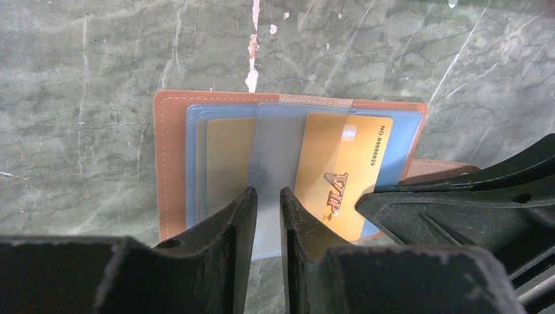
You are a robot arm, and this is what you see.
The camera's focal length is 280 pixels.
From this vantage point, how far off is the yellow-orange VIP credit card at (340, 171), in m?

The camera is separated from the yellow-orange VIP credit card at (340, 171) by 0.17 metres.

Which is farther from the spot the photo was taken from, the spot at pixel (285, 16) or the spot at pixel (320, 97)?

Between the spot at pixel (285, 16) and the spot at pixel (320, 97), the object deeper in the scene is the spot at pixel (320, 97).

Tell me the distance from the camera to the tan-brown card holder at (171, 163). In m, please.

The camera is separated from the tan-brown card holder at (171, 163) by 0.13 metres.

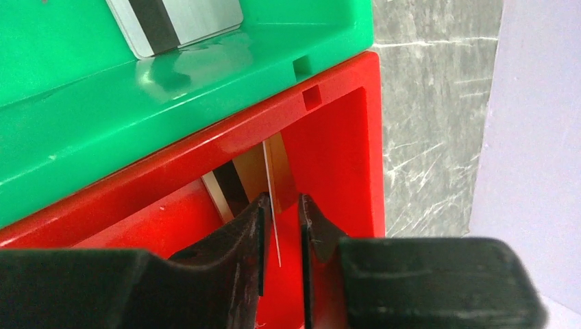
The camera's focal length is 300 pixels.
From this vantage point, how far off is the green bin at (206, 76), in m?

The camera is separated from the green bin at (206, 76) by 0.09 metres.

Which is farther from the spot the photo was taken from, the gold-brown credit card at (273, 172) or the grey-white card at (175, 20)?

Between the gold-brown credit card at (273, 172) and the grey-white card at (175, 20), the object deeper in the scene is the gold-brown credit card.

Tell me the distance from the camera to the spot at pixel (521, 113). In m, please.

The camera is separated from the spot at pixel (521, 113) by 0.37 metres.

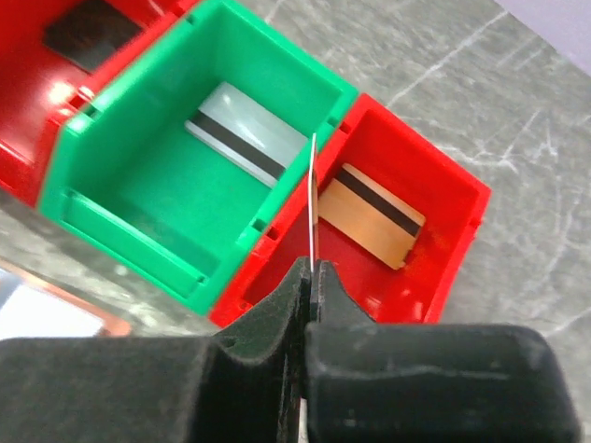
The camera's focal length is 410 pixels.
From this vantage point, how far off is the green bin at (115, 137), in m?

The camera is separated from the green bin at (115, 137) by 0.26 metres.

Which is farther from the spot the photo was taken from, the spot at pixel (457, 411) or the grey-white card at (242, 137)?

Between the spot at pixel (457, 411) and the grey-white card at (242, 137), the object deeper in the scene is the grey-white card at (242, 137).

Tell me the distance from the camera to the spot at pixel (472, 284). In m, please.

The camera is separated from the spot at pixel (472, 284) by 0.35 metres.

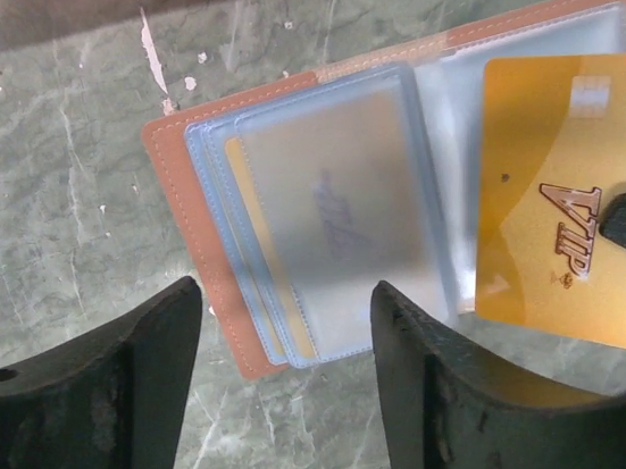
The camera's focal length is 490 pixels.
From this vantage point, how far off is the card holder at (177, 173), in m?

The camera is separated from the card holder at (177, 173) by 0.16 metres.

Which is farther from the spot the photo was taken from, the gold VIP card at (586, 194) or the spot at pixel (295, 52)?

Between the gold VIP card at (586, 194) and the spot at pixel (295, 52), the object deeper in the scene is the spot at pixel (295, 52).

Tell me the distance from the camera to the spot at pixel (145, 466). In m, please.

The camera is separated from the spot at pixel (145, 466) by 0.10 metres.

